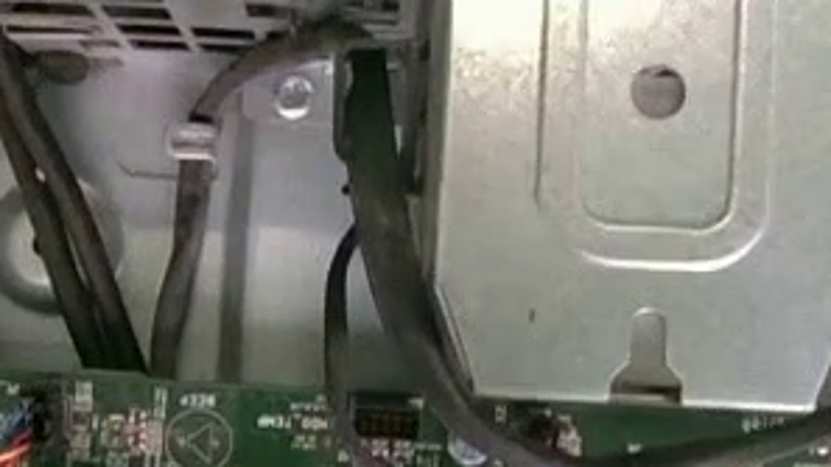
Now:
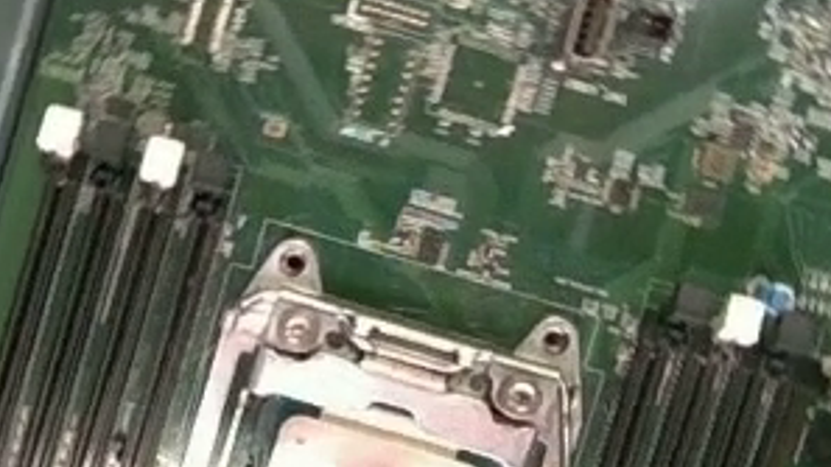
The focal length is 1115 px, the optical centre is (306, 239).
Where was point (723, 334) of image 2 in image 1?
out of view
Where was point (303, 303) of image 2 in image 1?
out of view
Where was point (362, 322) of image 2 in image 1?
out of view
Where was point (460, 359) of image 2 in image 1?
out of view
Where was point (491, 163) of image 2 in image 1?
out of view
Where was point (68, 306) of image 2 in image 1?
out of view
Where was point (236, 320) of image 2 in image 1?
out of view
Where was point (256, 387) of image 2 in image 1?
out of view
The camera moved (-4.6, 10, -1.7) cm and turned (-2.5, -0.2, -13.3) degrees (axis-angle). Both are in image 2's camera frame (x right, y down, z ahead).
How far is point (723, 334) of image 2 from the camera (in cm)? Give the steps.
Same point in image 1: out of view, so can't triangulate
Depth ≈ 21.0 cm
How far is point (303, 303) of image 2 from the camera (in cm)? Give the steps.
Same point in image 1: out of view, so can't triangulate
Depth ≈ 22.4 cm
